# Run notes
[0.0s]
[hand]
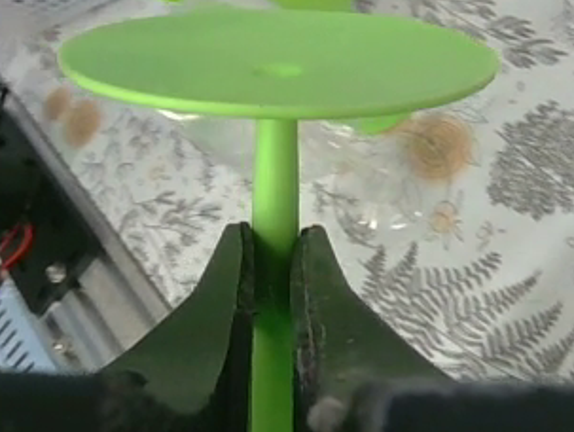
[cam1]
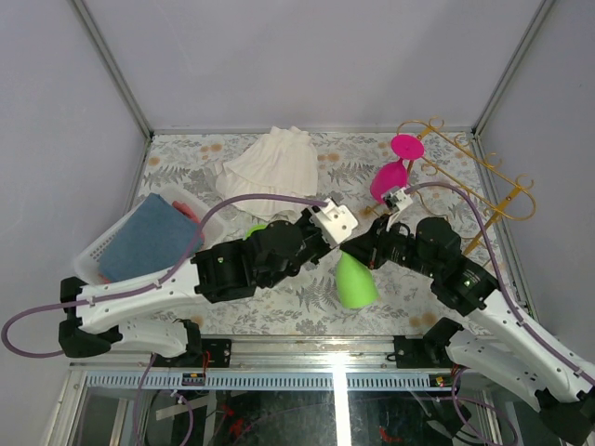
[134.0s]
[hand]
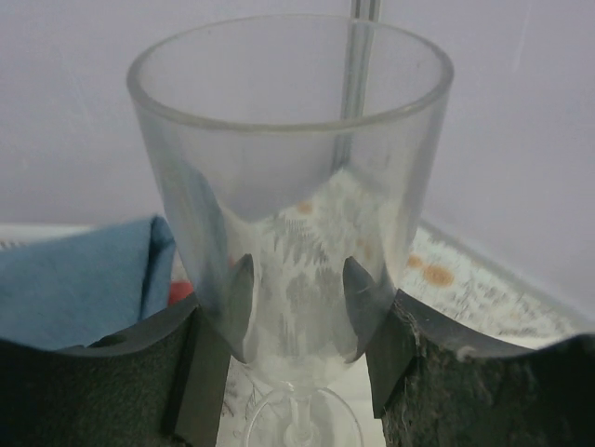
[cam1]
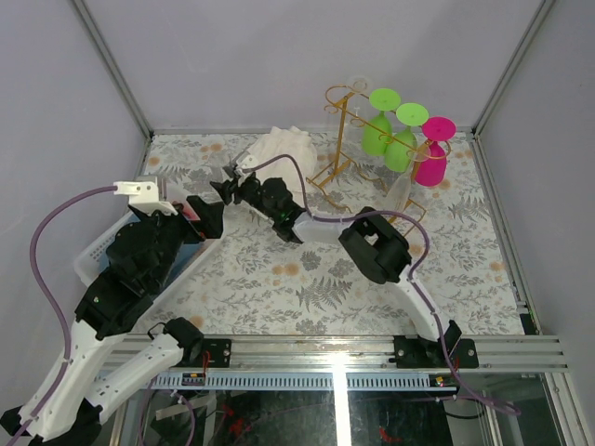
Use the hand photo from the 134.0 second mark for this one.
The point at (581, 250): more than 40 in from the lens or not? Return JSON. {"value": false}
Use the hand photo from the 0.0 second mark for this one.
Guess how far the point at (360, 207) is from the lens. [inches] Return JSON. {"value_in": 16.8}
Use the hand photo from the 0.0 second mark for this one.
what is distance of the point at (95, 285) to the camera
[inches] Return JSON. {"value_in": 20.3}
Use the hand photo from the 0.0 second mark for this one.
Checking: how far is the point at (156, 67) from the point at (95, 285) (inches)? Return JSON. {"value_in": 16.4}
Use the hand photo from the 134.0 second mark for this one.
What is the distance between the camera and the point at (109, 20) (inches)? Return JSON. {"value_in": 14.4}
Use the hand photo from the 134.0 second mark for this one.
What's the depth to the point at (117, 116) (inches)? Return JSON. {"value_in": 16.3}
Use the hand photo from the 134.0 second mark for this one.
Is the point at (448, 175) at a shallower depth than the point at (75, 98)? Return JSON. {"value": false}
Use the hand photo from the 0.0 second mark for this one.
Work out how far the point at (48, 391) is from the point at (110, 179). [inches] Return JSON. {"value_in": 20.3}
